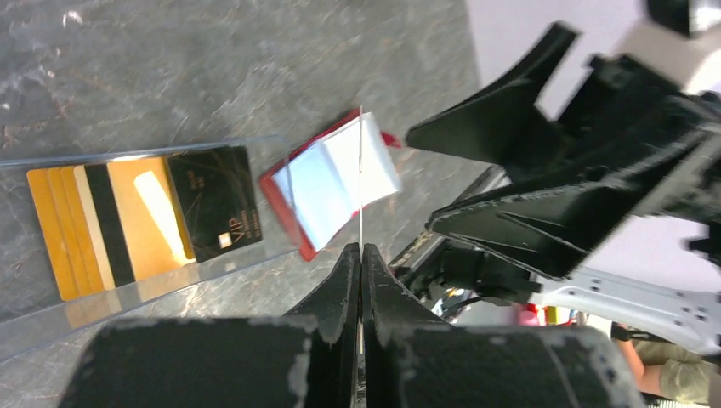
The range from the camera to pixel x=309, y=52 is 15 inches.
The range from the camera to pixel x=660, y=59 is 7 inches.
The range from the camera to pixel x=547, y=261 is 8 inches.
The range from the camera to pixel x=239, y=225 is 12 inches.
